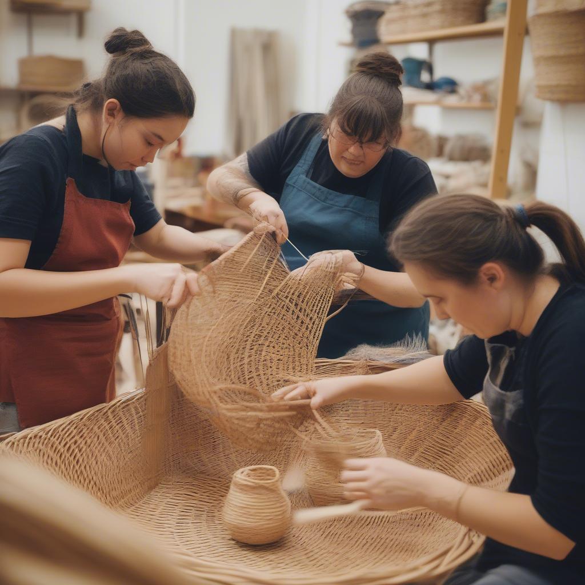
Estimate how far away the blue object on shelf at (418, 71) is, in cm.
413.7
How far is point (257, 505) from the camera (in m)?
1.333
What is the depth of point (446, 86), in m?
4.062
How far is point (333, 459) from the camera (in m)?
1.475
